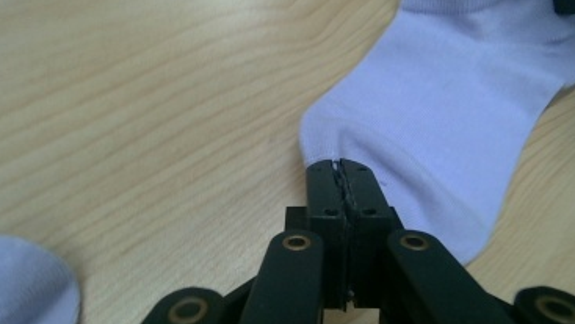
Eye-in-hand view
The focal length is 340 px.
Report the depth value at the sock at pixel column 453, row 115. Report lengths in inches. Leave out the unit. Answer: 5.6
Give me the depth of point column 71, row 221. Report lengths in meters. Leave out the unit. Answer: 0.117
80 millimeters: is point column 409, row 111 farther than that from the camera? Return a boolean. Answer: True
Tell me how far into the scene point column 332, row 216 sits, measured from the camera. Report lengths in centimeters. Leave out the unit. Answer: 7.6
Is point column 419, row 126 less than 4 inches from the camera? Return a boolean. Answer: False
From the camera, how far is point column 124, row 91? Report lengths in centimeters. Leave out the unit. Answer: 14.4
